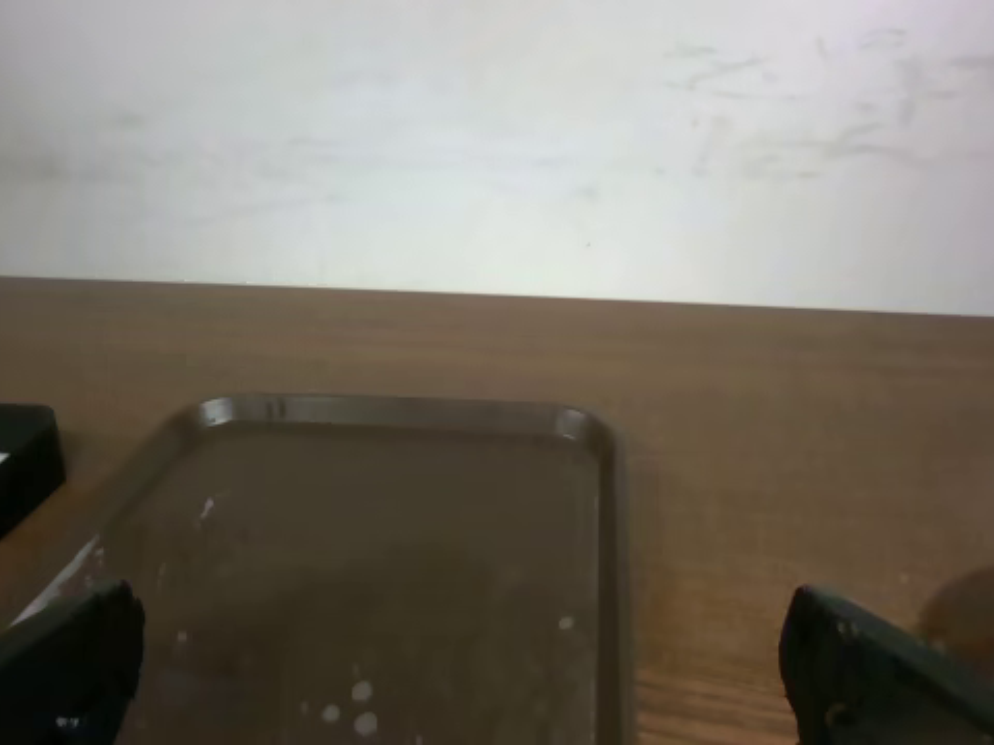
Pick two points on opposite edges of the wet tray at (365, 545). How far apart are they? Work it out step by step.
Real size: about 28.8 cm
Edge pixels: (67, 568), (622, 571)
Size in the image = sqrt((622 - 67)^2 + (571 - 568)^2) = 555 px
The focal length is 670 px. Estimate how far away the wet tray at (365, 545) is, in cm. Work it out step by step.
Distance = focal length * real size / size in the image = 670 * 28.8 / 555 = 34.8 cm
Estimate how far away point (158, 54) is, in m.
0.626
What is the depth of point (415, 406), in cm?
45.8
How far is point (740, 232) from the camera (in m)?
0.574
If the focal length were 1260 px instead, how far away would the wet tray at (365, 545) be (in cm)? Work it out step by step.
Distance = focal length * real size / size in the image = 1260 * 28.8 / 555 = 65.4 cm
